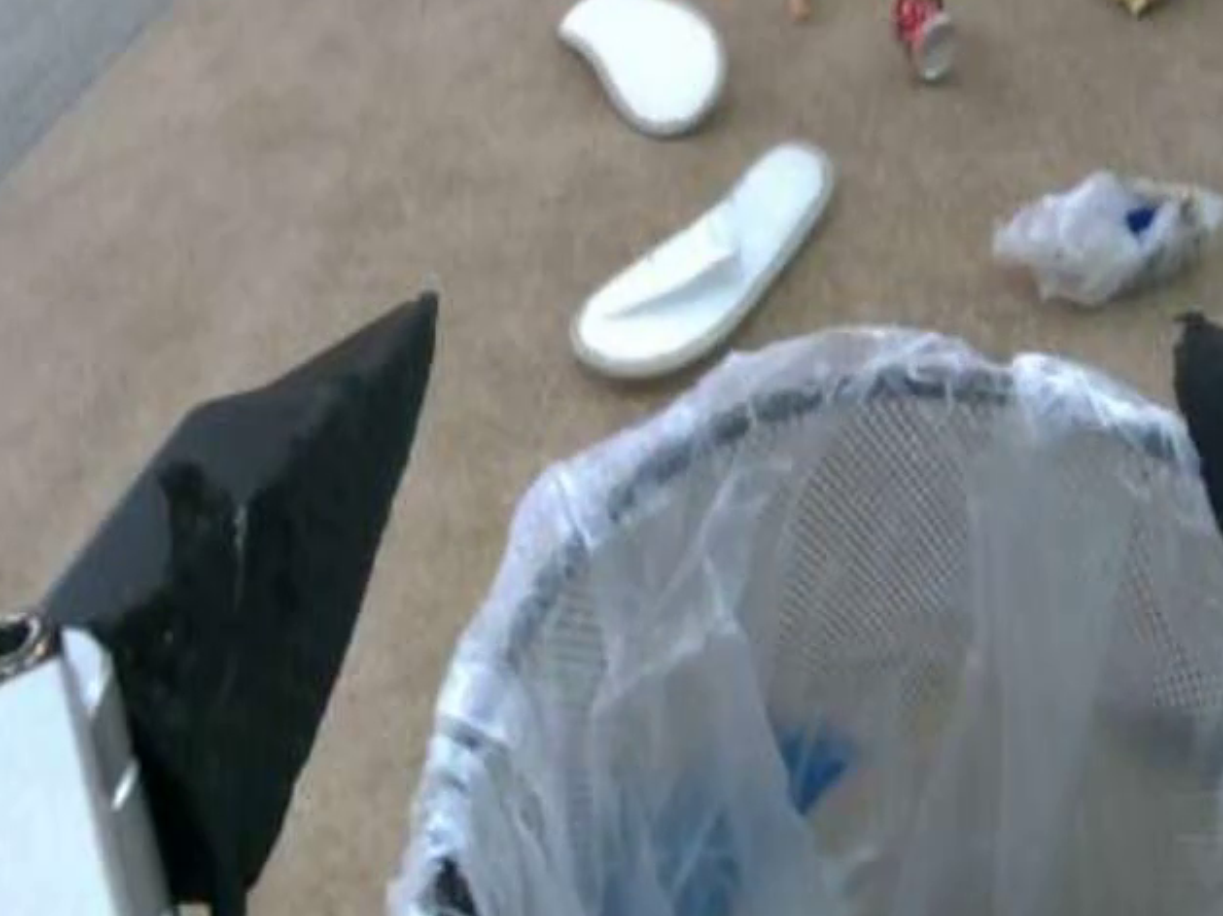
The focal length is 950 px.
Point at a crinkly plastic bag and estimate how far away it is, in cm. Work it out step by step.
Location: (1105, 238)
Edges: (1033, 271), (1207, 190)
Size in pixels = √((1207 − 1033)² + (271 − 190)²) = 192 px
Physical size ≈ 13.7 cm
Depth = focal length × physical size ÷ size in pixels = 950 × 13.7 ÷ 192 = 67.8 cm
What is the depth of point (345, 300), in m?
0.784
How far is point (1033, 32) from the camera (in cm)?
94.7
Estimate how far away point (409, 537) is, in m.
0.624
